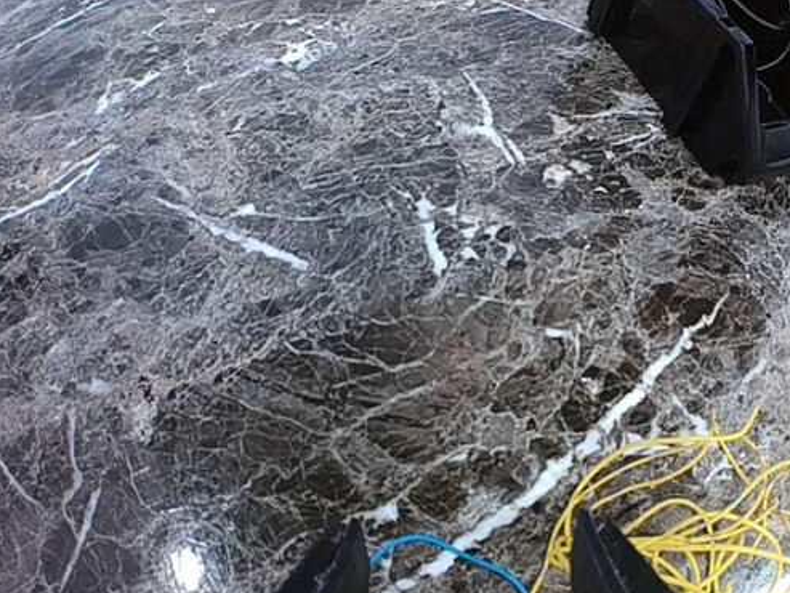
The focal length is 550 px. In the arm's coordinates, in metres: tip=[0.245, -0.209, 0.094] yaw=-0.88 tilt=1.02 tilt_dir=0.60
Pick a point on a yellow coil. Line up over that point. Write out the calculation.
Yellow coil: pixel (693, 555)
Spot straight below the gripper: (433, 561)
Error right in the image ≈ 0.095 m
Error up in the image ≈ -0.006 m
Image right, in the arm's axes = (cos(yaw), sin(yaw)) = (cos(-0.88), sin(-0.88)) = (0.637, -0.771)
Image up, in the arm's axes = (-sin(yaw), cos(yaw)) = (0.771, 0.637)
Move = error right × image right + error up × image up = 0.095 × (0.637, -0.771) + (-0.006) × (0.771, 0.637) = (0.056, -0.077) m
New position = tip + move = (0.245, -0.209) + (0.056, -0.077) = (0.301, -0.286) m
Length of the move = √(0.056² + (-0.077)²) = 0.095 m
Lined up before the move (within 0.02 m)? 0.095 ≥ 0.02, so no
